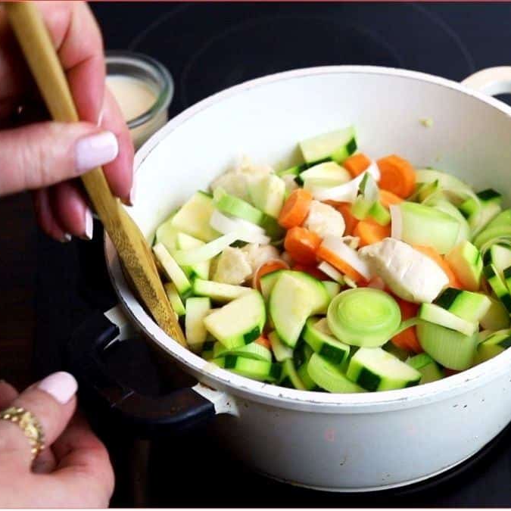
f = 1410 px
length estimate for the diced vegetable near (380, 370): 0.03 m
